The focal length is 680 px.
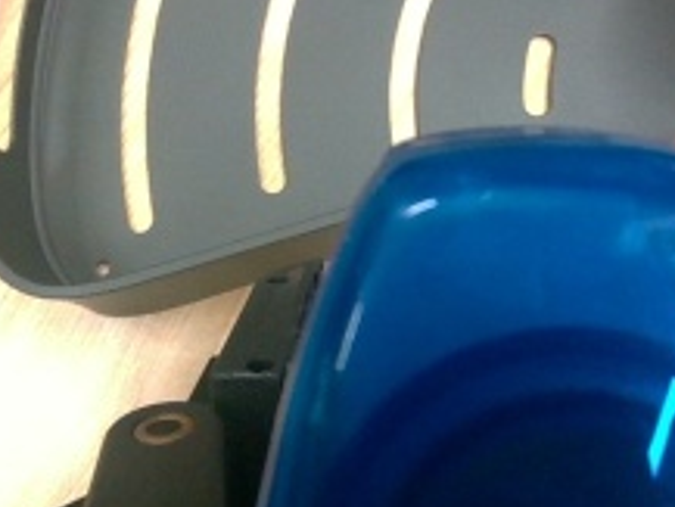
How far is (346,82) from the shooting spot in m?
0.204

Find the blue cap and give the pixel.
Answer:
(639, 421)

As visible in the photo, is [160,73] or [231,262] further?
[160,73]

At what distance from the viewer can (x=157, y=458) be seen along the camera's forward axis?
0.228 feet

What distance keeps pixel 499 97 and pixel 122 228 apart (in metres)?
0.117

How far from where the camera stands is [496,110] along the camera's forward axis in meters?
0.199

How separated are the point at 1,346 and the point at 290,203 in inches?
3.68

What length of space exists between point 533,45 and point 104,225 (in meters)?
0.138

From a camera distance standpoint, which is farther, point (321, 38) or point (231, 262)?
point (321, 38)

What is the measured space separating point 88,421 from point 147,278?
6.2 cm

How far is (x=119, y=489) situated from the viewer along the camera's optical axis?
0.212ft

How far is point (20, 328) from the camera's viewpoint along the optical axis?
0.656ft

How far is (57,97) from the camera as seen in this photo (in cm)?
20.9

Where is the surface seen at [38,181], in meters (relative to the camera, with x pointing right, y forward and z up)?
(-0.086, 0.202, 0.020)

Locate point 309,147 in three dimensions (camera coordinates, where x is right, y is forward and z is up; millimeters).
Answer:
(-8, 201, 31)

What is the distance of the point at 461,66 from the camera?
0.665 feet

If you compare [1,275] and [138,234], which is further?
[138,234]

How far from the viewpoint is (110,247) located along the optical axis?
0.200 m
